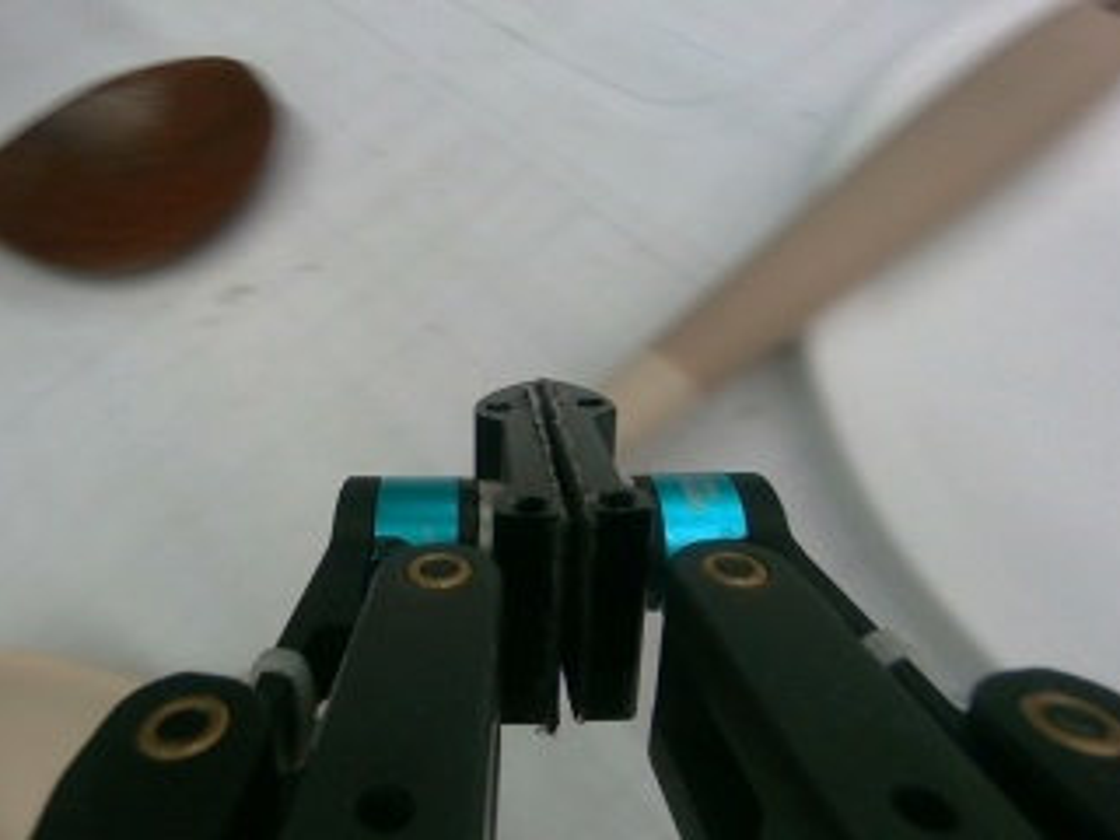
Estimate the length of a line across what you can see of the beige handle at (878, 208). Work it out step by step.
True size: about 1.8 cm
Opposite edges: (852, 176), (909, 246)
Size in pixels = sqrt((909 - 852)^2 + (246 - 176)^2) = 90 px
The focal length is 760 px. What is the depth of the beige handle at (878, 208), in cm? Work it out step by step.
Distance from the camera = focal length * true size / size in pixels = 760 * 1.8 / 90 = 15.2 cm
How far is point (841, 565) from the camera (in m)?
0.14
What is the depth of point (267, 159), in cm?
19.8
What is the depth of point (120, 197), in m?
0.22
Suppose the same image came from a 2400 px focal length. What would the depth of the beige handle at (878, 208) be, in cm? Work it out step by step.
Distance from the camera = focal length * true size / size in pixels = 2400 * 1.8 / 90 = 48.0 cm
